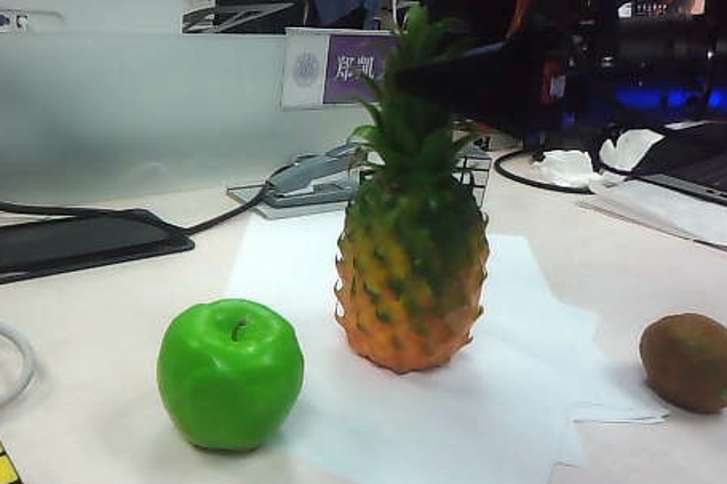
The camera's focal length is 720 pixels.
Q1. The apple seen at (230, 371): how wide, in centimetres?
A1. 7.6 centimetres

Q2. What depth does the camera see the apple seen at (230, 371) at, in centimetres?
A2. 36.2 centimetres

